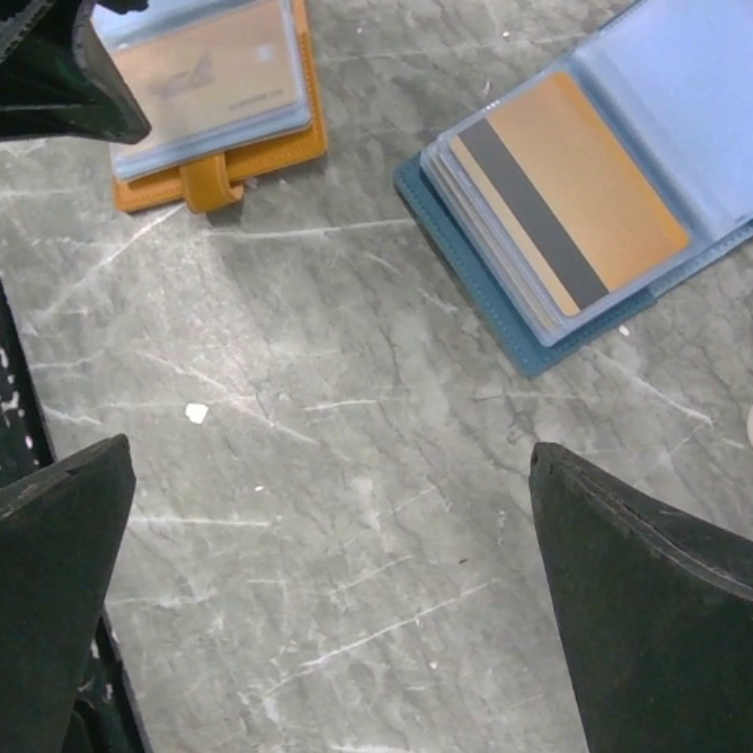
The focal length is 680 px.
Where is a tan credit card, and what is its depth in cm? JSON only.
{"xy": [596, 231], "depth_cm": 25.7}
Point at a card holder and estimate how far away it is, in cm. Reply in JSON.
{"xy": [730, 145], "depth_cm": 25.2}
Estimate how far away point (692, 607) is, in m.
0.077
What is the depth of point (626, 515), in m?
0.099
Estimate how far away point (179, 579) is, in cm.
29.7
